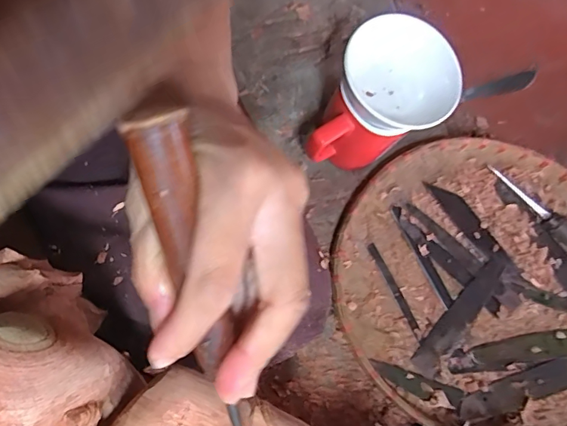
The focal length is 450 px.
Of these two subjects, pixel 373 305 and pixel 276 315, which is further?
pixel 373 305

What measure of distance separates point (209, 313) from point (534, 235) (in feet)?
1.441

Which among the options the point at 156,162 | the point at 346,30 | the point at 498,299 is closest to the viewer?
the point at 156,162

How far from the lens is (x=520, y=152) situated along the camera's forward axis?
517 millimetres

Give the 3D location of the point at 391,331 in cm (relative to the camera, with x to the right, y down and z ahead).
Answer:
(9.8, 11.3, 43.6)

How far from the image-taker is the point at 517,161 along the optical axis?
517 mm

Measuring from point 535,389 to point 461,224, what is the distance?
0.165 meters

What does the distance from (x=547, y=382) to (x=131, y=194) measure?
0.437 meters

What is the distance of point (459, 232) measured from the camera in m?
0.486

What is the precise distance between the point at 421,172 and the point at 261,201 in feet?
1.238

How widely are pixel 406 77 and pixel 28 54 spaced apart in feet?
1.246

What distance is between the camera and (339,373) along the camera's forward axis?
0.414m

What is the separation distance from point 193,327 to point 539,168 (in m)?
0.474

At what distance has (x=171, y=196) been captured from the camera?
147mm

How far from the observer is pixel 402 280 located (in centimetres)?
45.6

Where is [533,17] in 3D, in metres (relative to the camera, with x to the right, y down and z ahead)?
(0.321, -0.254, 0.691)

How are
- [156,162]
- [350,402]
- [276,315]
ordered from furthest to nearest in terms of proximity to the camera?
1. [350,402]
2. [276,315]
3. [156,162]

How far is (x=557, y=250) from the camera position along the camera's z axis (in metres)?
0.494

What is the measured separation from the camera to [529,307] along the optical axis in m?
0.473

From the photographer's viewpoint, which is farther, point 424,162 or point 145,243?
point 424,162

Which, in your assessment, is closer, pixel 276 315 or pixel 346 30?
pixel 276 315

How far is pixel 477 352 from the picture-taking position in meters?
0.446

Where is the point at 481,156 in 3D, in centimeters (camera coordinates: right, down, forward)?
(19.7, -5.5, 51.2)
